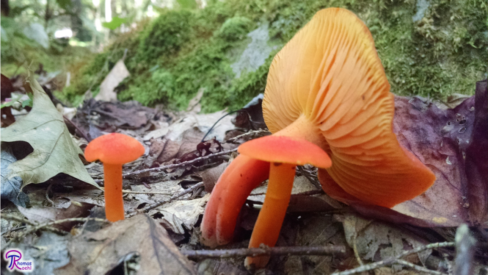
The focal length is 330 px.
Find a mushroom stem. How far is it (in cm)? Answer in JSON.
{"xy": [271, 211], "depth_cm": 9.0}
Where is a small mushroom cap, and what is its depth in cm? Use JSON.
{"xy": [286, 151], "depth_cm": 7.4}
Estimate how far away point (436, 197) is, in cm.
10.9
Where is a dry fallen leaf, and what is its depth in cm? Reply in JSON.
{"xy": [438, 156], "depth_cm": 11.8}
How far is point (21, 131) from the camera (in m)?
0.124
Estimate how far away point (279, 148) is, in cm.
7.5
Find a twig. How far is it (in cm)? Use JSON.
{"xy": [266, 251], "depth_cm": 8.5}
